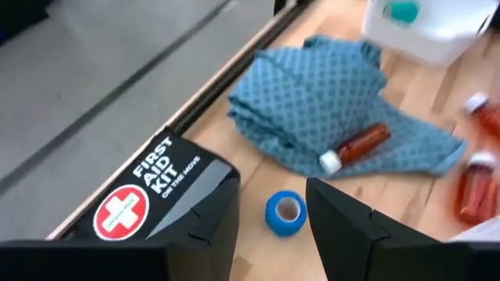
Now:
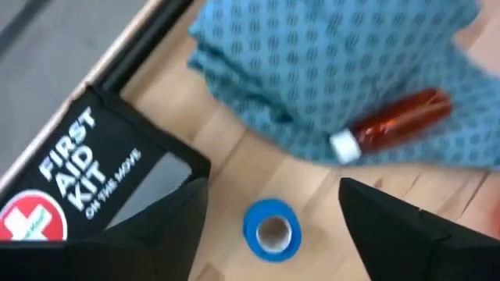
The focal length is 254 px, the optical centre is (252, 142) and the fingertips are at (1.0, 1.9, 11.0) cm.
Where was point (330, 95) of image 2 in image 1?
[314, 125]
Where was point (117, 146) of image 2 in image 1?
[185, 155]
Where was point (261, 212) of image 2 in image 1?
[278, 196]
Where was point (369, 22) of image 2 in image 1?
[327, 84]
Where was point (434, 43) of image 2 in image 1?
[367, 94]
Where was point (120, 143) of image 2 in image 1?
[187, 153]
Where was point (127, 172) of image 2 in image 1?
[191, 169]
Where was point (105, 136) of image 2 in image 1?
[178, 150]
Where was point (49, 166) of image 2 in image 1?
[140, 169]
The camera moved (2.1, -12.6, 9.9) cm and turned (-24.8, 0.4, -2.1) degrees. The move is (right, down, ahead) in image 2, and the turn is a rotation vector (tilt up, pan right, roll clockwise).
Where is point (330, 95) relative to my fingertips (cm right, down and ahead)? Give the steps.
Match in image 1: (314, 125)
Lens distortion: small
Without the rotation = (314, 125) rotated by (24.8, -0.4, 2.1) degrees = (323, 6)
Parallax in y = 6 - 95 = -89 px
Pixels from centre = 6 - 142 = -136 px
Depth = (focal length * move down - pixels from centre * move ahead) / parallax = (254 * (-12.6) - (-136) * 9.9) / (-89) = (-3200.4 - (-1346.4)) / (-89) = -1854 / (-89) = 20.8 cm
Right of the camera = (x - centre x) * depth / focal length = (330 - 252) * 20.8 / 254 = 6.4 cm
Down from the camera = (y - centre y) * depth / focal length = (95 - 142) * 20.8 / 254 = -3.8 cm
From the fingertips = (right, down, depth) - fingertips = (6.4, -3.8, 20.8) - (1.0, 1.9, 11.0) = (5.4, -5.7, 9.8) cm
Would closing now pinch that exact spot? no
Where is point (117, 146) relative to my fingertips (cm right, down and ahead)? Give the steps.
Match in image 1: (185, 155)
Lens distortion: small
Without the rotation = (185, 155) rotated by (24.8, -0.4, 2.1) degrees = (179, 37)
Parallax in y = 37 - 146 = -109 px
Pixels from centre = 37 - 142 = -105 px
Depth = (focal length * move down - pixels from centre * move ahead) / parallax = (254 * (-12.6) - (-105) * 9.9) / (-109) = (-3200.4 - (-1039.5)) / (-109) = -2160.9 / (-109) = 19.8 cm
Right of the camera = (x - centre x) * depth / focal length = (117 - 252) * 19.8 / 254 = -10.5 cm
Down from the camera = (y - centre y) * depth / focal length = (146 - 142) * 19.8 / 254 = 0.3 cm
From the fingertips = (right, down, depth) - fingertips = (-10.5, 0.3, 19.8) - (1.0, 1.9, 11.0) = (-11.5, -1.6, 8.8) cm
Would closing now pinch that exact spot? no
